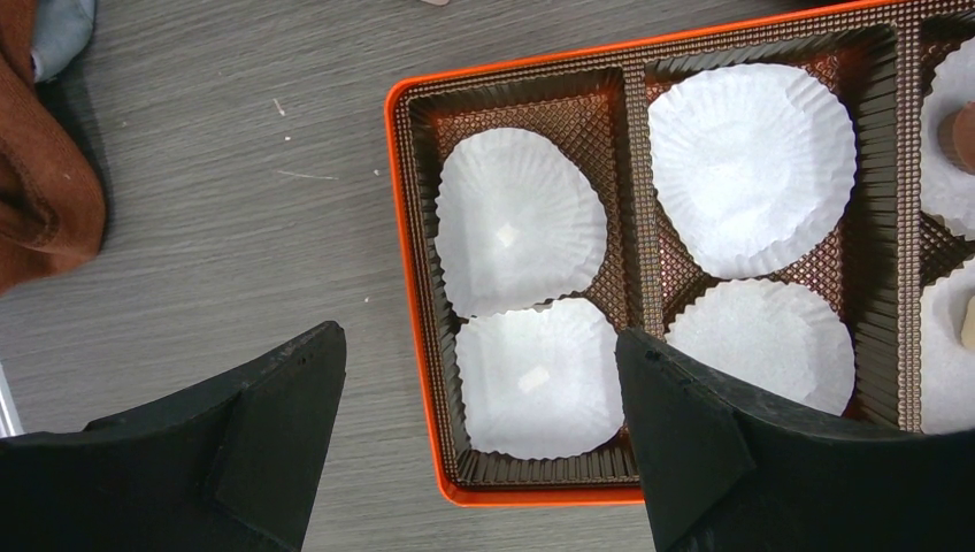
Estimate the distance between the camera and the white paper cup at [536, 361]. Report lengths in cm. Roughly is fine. 27 cm
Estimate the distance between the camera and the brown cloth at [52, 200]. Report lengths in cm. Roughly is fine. 28 cm
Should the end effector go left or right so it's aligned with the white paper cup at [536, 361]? Right
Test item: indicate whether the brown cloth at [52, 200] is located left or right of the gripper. Left
